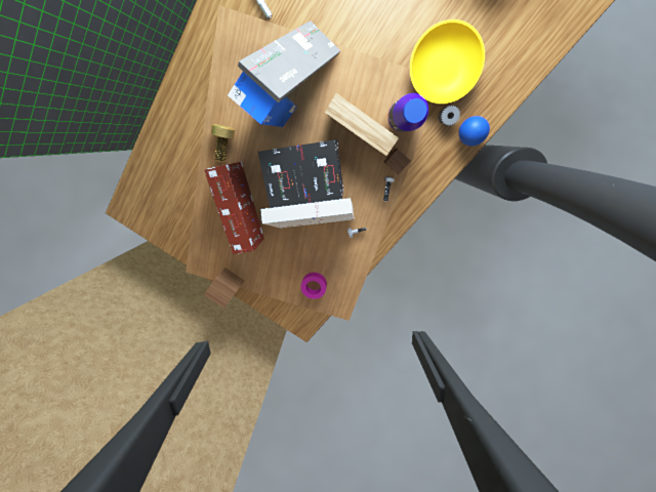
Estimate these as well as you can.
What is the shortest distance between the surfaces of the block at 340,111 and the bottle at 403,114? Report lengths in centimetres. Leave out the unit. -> 1.1
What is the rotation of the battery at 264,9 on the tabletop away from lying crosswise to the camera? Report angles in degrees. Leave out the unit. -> 56
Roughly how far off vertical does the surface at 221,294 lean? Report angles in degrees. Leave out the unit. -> 90
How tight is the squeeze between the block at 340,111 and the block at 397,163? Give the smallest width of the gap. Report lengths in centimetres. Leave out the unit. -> 1.1
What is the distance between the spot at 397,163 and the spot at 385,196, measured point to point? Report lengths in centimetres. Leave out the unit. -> 6.3
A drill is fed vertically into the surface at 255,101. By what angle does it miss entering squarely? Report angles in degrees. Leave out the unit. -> 0
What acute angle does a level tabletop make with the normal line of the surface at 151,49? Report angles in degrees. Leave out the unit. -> 0
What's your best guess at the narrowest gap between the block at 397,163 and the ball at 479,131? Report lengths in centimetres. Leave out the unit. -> 8.5
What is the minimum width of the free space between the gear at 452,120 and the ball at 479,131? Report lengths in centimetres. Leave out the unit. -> 0.9
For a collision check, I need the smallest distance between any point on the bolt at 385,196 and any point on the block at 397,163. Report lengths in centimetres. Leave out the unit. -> 0.8
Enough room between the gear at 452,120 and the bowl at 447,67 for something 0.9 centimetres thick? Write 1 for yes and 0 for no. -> 0
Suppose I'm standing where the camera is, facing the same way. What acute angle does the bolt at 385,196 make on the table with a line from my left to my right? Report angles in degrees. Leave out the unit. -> 84
